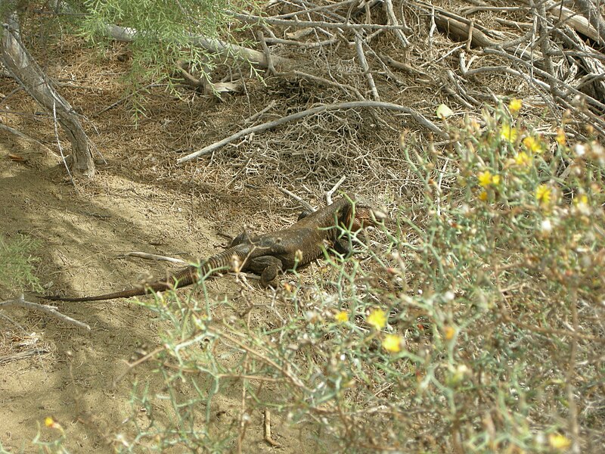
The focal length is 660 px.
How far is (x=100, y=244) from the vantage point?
5.40m

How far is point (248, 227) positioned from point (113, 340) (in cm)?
182

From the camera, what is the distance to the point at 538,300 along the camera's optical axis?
9.68 ft

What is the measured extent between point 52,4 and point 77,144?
1.28 m

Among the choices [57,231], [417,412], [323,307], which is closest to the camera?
[417,412]

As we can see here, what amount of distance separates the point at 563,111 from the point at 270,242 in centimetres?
280

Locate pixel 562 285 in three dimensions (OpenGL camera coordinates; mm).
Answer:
(994, -224, -2527)

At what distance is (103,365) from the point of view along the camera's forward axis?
14.2 ft

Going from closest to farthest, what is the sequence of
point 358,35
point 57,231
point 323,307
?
point 323,307 → point 57,231 → point 358,35

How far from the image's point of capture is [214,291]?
5.20 meters

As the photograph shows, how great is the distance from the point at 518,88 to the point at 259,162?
2903mm

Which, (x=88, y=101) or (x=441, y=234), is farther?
(x=88, y=101)

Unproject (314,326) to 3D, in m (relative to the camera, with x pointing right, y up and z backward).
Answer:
(0.05, -0.43, -2.84)

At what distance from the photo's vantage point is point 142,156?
6527 millimetres

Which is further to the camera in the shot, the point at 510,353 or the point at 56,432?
the point at 56,432

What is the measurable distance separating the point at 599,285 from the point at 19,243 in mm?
3865

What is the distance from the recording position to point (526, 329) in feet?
8.83

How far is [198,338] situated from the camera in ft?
8.21

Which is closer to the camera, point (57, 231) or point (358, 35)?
point (57, 231)

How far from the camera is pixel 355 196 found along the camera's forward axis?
235 inches

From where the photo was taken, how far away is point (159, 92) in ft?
24.1

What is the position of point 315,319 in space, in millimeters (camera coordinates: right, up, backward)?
(51, -357, -2543)

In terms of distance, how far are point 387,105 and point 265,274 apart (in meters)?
2.20
